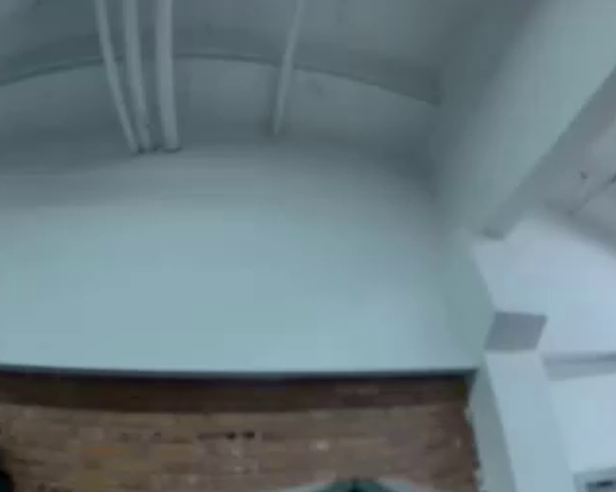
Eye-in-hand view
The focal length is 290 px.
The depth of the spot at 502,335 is 114.6 cm.
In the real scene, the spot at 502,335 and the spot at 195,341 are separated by 135.5 cm, point to point.
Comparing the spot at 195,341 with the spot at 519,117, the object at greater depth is the spot at 519,117.
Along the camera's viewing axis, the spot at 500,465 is 83.4 cm out.
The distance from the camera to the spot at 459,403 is 113.8 cm.
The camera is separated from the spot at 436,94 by 198.5 cm.
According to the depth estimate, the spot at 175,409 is 97.4 cm from the camera.
